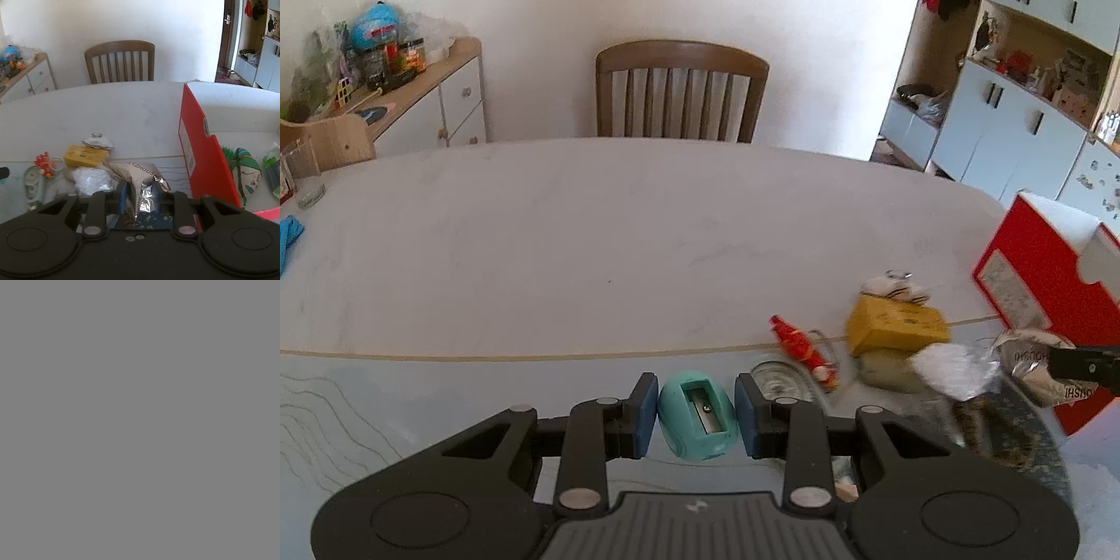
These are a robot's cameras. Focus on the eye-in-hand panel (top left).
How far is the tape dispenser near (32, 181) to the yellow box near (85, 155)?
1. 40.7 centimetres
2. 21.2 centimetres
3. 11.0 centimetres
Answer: 3
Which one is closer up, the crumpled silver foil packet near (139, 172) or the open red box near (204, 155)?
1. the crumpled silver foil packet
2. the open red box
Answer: 1
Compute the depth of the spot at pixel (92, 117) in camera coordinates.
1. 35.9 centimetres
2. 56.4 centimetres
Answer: 1
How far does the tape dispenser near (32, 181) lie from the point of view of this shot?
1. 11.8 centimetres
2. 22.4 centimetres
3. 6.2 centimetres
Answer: 2
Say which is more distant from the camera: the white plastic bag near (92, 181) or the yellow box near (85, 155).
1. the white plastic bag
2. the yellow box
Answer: 2
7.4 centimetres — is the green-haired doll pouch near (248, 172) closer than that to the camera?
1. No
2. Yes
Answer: 1
